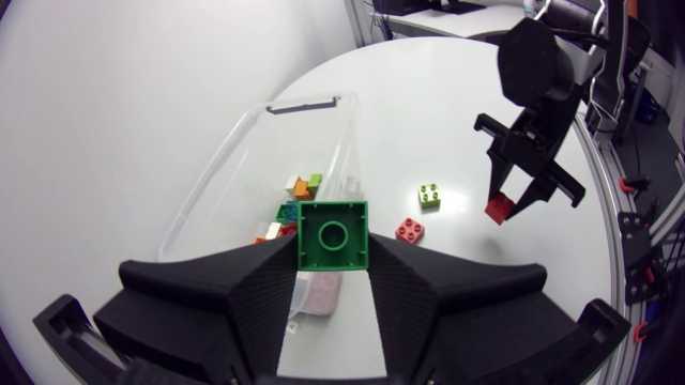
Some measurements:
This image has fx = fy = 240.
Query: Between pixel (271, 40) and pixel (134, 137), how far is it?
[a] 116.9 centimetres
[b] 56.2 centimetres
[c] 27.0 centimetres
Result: b
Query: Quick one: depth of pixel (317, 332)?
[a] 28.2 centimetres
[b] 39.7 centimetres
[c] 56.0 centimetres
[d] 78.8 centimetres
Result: a
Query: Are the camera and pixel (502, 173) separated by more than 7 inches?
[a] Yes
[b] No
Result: a
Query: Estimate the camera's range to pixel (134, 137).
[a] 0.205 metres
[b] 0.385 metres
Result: b
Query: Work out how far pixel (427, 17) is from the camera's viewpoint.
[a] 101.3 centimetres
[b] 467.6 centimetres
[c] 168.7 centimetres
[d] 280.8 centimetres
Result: a
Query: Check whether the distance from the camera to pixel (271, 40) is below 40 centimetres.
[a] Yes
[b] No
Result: b
